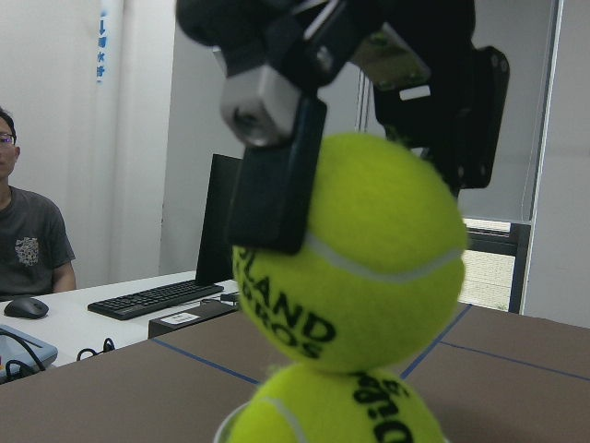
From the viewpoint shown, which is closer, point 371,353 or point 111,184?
point 371,353

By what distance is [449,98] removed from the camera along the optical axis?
0.524 ft

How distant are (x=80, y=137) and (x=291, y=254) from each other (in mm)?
2652

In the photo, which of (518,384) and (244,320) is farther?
(244,320)

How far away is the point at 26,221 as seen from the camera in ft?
4.707

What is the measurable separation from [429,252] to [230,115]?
0.063 metres

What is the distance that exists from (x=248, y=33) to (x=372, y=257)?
6.1 centimetres

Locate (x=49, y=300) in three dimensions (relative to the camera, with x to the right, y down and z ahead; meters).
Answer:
(-0.704, 0.221, 1.225)

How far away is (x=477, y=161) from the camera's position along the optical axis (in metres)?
0.175

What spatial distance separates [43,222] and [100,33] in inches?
52.77

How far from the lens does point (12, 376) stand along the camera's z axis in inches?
25.67

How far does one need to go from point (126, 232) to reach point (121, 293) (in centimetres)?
117.0

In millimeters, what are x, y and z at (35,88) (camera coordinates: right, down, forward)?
(-1352, -704, 2221)

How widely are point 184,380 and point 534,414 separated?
49.7 centimetres

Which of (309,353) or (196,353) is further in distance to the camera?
(196,353)

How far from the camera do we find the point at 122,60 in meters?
2.408

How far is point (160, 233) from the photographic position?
2.352 metres

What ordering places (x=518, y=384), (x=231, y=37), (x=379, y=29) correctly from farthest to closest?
1. (x=518, y=384)
2. (x=379, y=29)
3. (x=231, y=37)

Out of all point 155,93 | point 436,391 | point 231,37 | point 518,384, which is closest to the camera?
point 231,37

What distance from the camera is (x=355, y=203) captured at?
4.31 inches

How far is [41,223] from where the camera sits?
4.860ft

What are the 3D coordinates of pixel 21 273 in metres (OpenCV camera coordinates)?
(-0.915, 0.168, 1.429)

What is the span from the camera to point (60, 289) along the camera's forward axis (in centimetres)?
150.5
